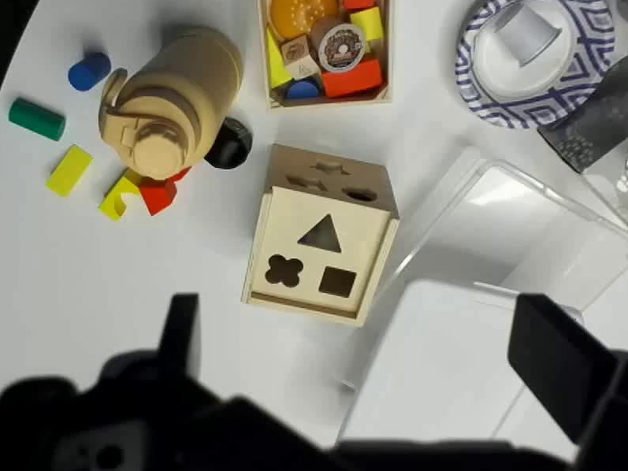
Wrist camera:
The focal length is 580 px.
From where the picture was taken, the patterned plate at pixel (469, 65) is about 25 inches away.
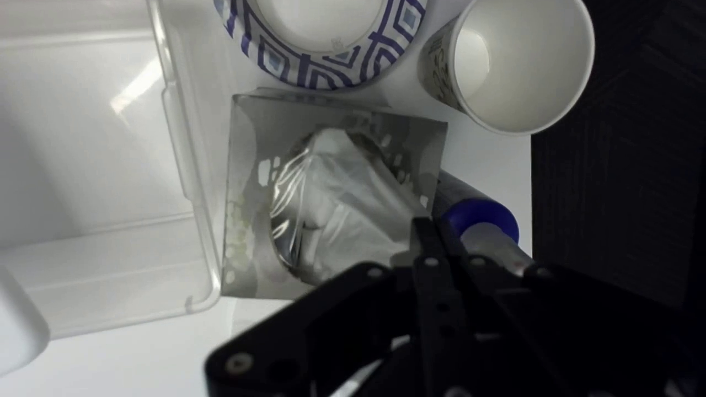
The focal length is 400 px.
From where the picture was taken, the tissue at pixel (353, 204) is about 7 inches away.
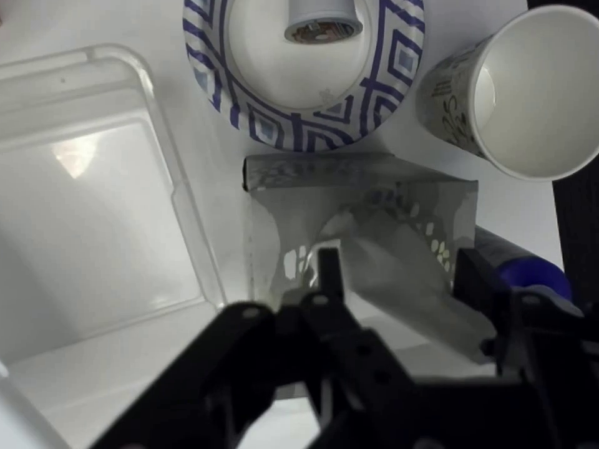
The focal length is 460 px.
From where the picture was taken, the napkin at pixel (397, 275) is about 7 inches away.
